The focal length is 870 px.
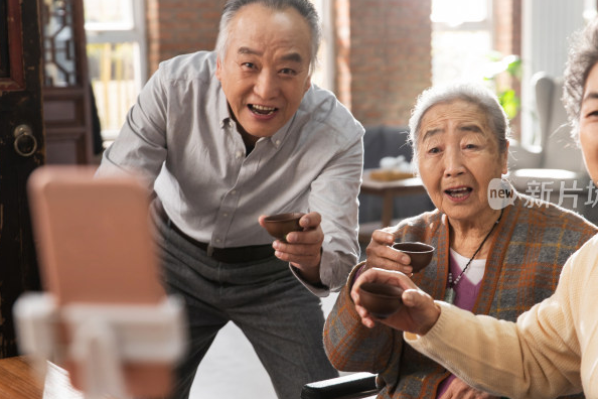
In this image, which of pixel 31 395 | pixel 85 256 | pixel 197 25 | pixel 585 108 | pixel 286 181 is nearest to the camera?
pixel 85 256

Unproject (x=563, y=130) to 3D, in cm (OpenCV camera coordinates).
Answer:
(215, -56, 706)

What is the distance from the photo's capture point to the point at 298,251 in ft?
6.49

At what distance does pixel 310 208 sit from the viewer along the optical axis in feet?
7.71

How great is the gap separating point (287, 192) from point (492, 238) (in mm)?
685

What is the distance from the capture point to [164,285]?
249 centimetres

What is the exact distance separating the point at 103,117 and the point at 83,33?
146cm

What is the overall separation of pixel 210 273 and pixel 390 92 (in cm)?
614

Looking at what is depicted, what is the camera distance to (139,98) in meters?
2.39

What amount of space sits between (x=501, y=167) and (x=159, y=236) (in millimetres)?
1059

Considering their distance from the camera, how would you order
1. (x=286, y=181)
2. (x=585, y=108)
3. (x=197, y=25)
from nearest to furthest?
(x=585, y=108)
(x=286, y=181)
(x=197, y=25)

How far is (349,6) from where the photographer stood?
26.3 ft

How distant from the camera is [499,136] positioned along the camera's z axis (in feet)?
6.51

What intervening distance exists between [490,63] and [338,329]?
7030 millimetres

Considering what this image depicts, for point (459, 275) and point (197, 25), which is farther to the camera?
point (197, 25)

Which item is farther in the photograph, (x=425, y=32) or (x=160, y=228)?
(x=425, y=32)

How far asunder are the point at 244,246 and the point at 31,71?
2.48ft

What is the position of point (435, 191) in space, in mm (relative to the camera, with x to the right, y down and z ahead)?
(309, -17, 1967)

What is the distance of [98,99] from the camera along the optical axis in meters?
7.34

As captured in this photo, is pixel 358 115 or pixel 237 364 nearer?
pixel 237 364

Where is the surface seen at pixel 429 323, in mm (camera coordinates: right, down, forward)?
(224, 214, 1494)

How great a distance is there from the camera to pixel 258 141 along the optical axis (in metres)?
2.34

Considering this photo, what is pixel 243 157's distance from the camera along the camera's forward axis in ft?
7.76
